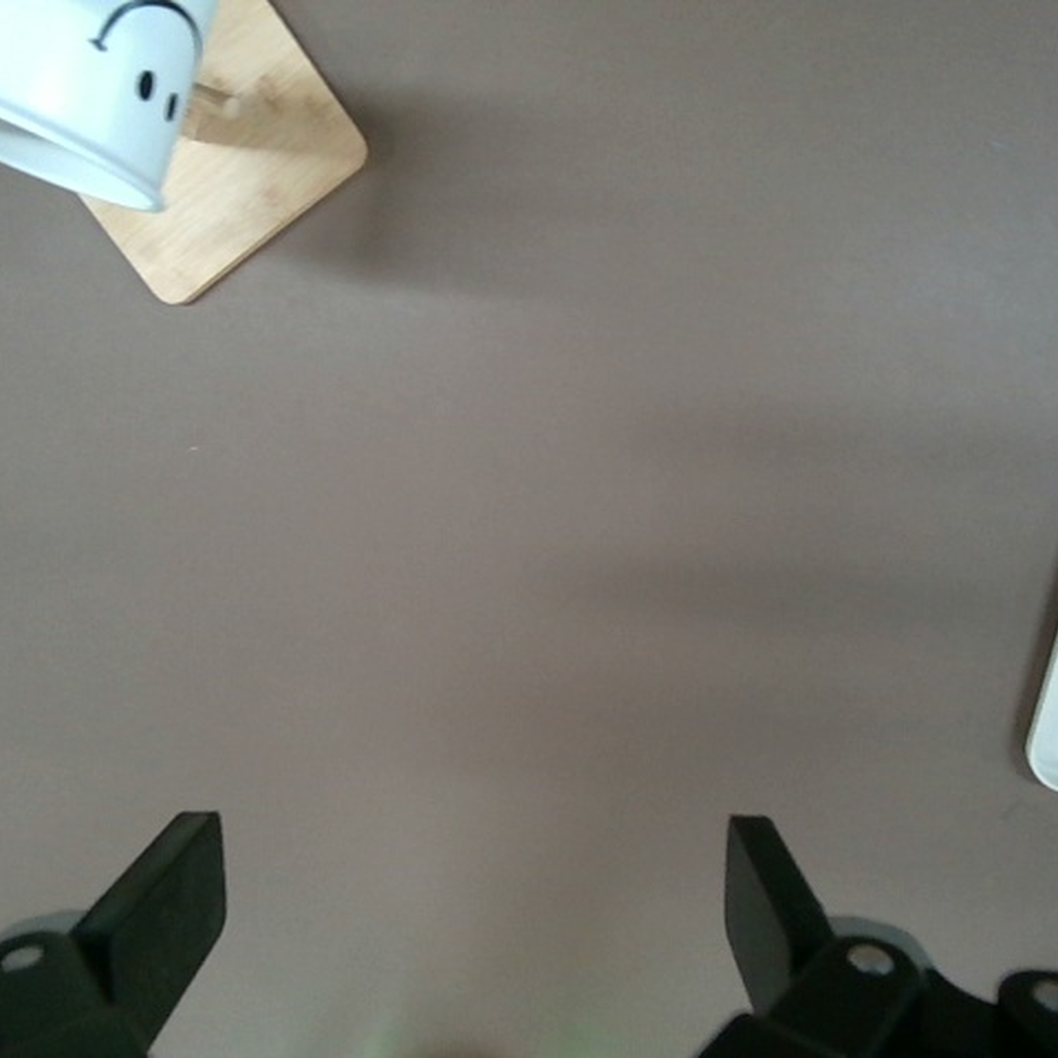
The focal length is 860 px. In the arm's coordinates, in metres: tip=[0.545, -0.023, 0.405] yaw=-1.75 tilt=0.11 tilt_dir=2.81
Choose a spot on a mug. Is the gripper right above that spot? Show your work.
Mug: pixel (69, 89)
Spot straight below the gripper: (524, 508)
Gap right in the image ~ -0.123 m
Gap up in the image ~ 0.176 m
Image right, in the arm's axes = (cos(yaw), sin(yaw)) = (cos(-1.75), sin(-1.75)) = (-0.178, -0.984)
Image up, in the arm's axes = (-sin(yaw), cos(yaw)) = (0.984, -0.178)
Move = gap right * image right + gap up * image up = -0.123 * (-0.178, -0.984) + 0.176 * (0.984, -0.178) = (0.195, 0.090) m
Target = tip + move = (0.545, -0.023) + (0.195, 0.090) = (0.740, 0.067) m
Distance to move = sqrt(0.195**2 + 0.090**2) = 0.215 m
Lined up (within 0.02 m)? 0.215 >= 0.02, so no
